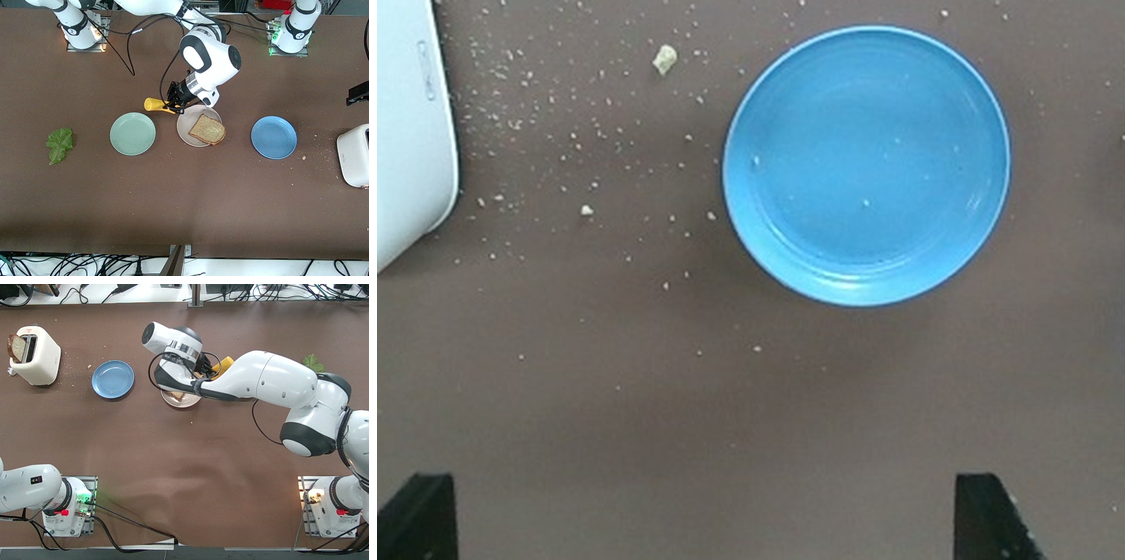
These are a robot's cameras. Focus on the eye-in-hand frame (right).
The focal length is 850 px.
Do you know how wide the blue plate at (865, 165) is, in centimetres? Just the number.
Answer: 19.9
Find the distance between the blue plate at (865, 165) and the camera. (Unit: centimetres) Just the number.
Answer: 59.8
